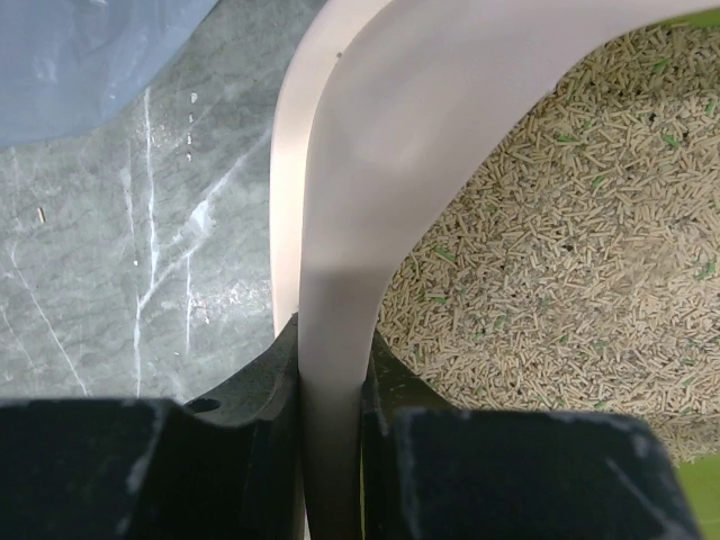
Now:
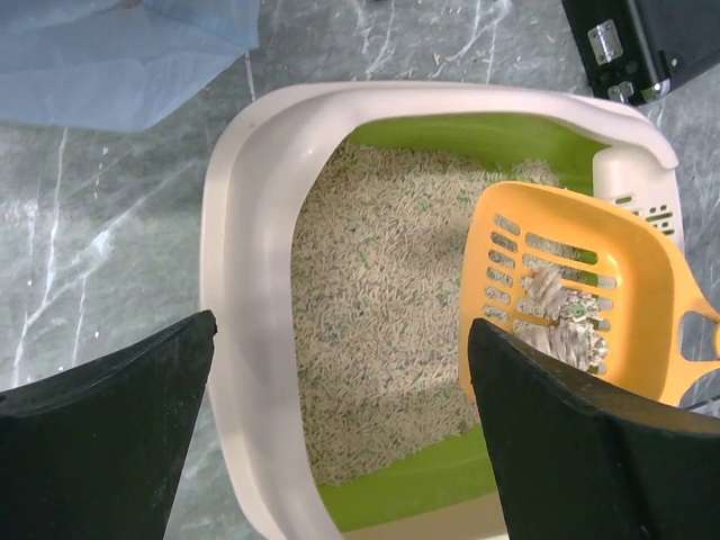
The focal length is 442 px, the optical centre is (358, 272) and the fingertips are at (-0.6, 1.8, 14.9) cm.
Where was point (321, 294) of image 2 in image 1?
[471, 275]
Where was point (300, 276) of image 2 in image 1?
[440, 252]
